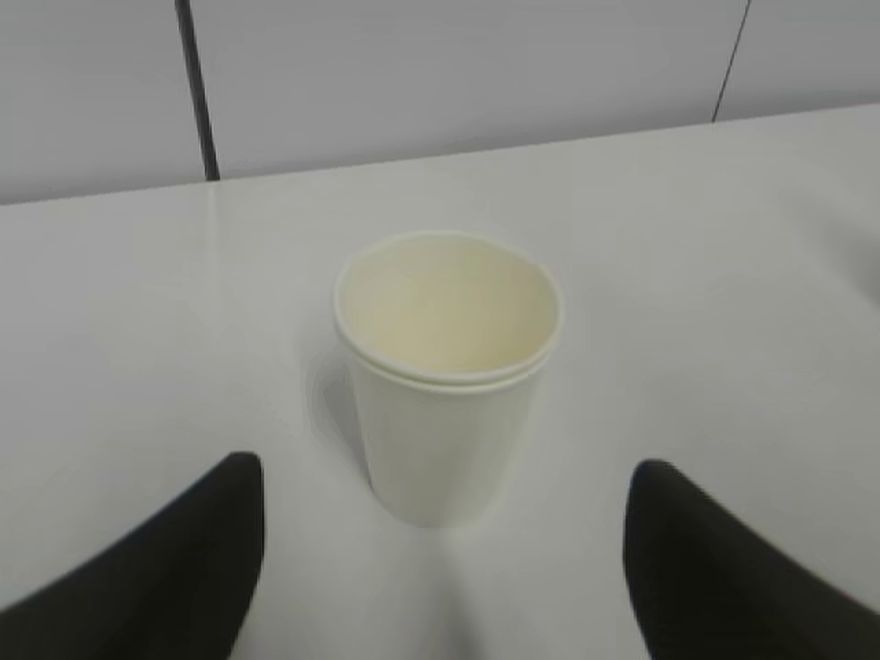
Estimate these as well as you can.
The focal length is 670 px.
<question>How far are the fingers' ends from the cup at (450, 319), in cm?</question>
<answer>Approximately 14.2 cm.</answer>
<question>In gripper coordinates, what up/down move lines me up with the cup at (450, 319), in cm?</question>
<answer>Down: 2.1 cm.</answer>
